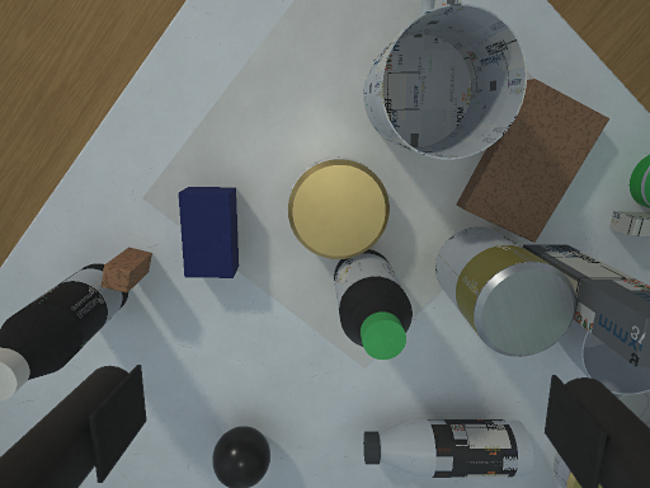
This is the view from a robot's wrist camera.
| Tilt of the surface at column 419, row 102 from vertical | 90 degrees |
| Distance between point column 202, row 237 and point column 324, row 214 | 0.10 metres |
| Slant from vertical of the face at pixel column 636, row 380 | 2 degrees |
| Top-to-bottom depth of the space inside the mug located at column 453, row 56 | 0.10 metres |
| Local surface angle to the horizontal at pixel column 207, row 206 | 0 degrees |
